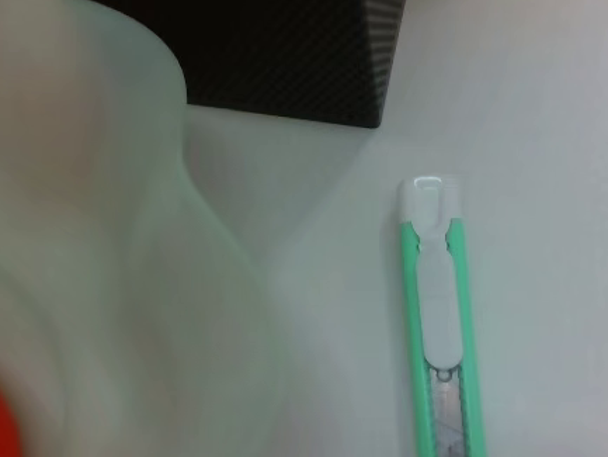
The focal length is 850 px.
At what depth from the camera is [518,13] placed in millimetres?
237

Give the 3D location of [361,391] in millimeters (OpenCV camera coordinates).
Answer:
(14, 40, 212)

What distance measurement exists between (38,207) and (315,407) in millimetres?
93

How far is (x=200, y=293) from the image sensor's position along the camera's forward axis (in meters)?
0.179

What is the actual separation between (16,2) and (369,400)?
12.6 cm

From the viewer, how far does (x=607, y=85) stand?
8.93 inches

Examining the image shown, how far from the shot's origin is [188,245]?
17.7 cm

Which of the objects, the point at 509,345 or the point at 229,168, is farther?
the point at 229,168

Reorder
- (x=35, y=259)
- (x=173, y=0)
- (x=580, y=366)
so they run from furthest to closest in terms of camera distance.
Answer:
(x=35, y=259), (x=580, y=366), (x=173, y=0)

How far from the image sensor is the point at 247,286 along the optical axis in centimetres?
16.8

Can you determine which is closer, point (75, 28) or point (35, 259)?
point (75, 28)

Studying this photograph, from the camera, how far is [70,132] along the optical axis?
211mm

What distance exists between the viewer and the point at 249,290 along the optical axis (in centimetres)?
16.8

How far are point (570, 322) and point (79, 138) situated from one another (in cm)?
12.8

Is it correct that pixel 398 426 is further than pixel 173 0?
Yes

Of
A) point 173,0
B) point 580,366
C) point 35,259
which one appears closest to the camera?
point 173,0

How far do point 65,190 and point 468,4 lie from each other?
121 mm

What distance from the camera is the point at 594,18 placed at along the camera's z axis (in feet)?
0.765

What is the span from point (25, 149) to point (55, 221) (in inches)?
0.82

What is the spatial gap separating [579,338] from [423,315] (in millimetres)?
36

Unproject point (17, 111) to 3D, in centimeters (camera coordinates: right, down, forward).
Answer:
(-7.4, -3.0, 21.7)

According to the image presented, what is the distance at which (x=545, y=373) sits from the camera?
0.208 metres

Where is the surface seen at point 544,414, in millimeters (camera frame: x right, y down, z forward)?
(56, 43, 205)
